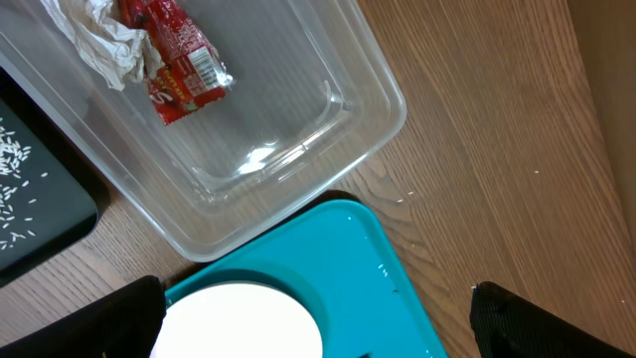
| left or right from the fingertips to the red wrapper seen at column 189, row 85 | Left |
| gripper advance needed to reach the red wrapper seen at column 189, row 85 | 0.20 metres |
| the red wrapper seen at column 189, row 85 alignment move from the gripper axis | Left by 0.11 metres; up by 0.03 metres |
